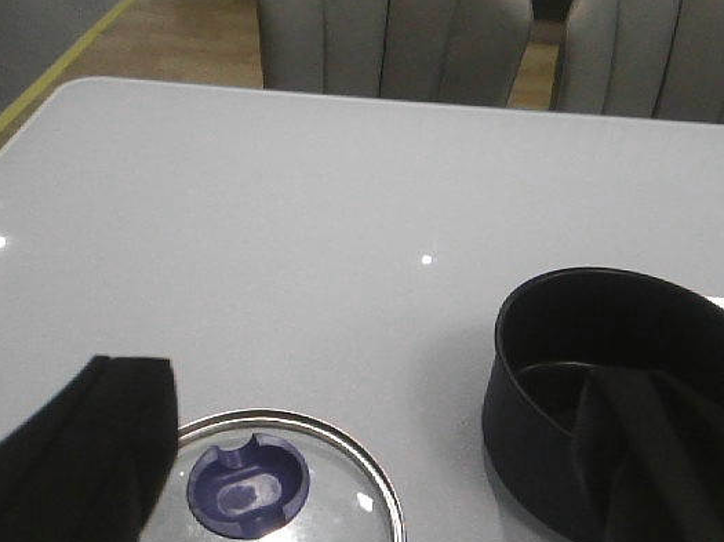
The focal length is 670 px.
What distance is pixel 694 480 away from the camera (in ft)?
0.27

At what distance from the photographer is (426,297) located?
0.56 metres

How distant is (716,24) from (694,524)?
136.5 centimetres

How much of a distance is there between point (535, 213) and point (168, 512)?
0.44 metres

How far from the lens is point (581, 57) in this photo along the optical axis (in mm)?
1153

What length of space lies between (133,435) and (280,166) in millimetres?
637

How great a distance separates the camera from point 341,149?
0.75 metres

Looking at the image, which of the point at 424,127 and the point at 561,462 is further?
the point at 424,127

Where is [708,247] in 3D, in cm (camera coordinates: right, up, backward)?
(33.2, 2.3, -64.7)

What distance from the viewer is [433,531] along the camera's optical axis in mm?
395

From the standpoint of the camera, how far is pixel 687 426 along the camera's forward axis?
88mm

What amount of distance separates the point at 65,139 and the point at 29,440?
0.71 metres

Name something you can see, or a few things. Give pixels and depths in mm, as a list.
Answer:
- lid [277, 519]: 336 mm

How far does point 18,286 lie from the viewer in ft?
1.76

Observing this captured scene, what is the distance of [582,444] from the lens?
10.3cm

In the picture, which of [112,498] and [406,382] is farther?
[406,382]

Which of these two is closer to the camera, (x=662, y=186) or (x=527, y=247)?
(x=527, y=247)

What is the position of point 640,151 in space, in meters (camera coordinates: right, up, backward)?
(0.331, 0.142, -0.798)
